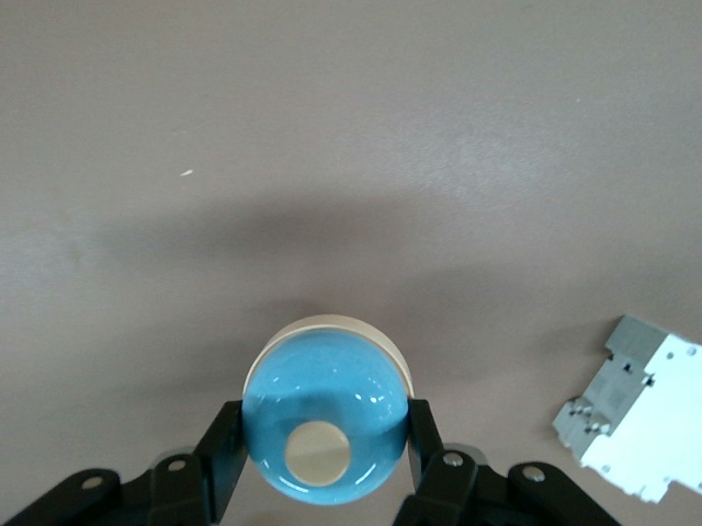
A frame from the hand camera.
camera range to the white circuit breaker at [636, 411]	0.195 metres
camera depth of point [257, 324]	0.235 metres
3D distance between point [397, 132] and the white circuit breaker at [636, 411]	0.175 metres
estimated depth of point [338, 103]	0.216 metres
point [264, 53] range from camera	0.214 metres
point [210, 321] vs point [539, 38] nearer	point [539, 38]
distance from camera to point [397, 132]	0.216 metres
